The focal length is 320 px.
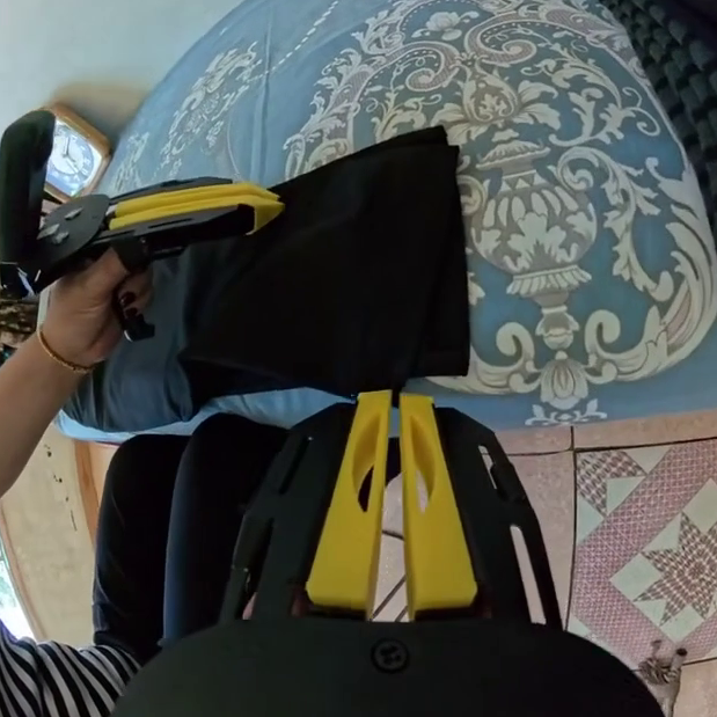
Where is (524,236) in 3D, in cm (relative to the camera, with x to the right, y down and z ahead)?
(9.0, -7.0, 16.2)

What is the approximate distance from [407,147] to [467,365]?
15.4 centimetres

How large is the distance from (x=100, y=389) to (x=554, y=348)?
66.6 centimetres

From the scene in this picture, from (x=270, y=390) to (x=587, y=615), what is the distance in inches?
34.45

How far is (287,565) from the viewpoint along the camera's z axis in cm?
5.9

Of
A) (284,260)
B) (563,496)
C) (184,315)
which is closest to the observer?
(284,260)

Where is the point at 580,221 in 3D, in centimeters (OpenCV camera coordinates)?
(11.8, -7.9, 14.5)

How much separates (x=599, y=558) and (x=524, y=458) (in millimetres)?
306

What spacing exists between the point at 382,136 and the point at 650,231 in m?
0.194

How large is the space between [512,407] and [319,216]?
0.190 m

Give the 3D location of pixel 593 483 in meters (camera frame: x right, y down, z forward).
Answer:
(0.489, 0.247, 0.532)

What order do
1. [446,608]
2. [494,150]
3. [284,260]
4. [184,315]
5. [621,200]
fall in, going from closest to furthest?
[446,608] → [621,200] → [494,150] → [284,260] → [184,315]

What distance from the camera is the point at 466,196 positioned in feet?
0.600

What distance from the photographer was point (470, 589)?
0.172 feet

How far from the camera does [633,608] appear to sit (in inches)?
17.10

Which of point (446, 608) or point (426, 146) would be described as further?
point (426, 146)

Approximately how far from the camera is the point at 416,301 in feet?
0.608

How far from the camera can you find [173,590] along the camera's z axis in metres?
0.222

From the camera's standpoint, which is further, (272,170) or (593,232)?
(272,170)

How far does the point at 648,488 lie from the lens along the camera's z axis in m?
0.466

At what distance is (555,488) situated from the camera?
57.7cm

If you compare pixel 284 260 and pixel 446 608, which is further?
pixel 284 260

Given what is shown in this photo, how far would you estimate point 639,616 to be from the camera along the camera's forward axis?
419mm
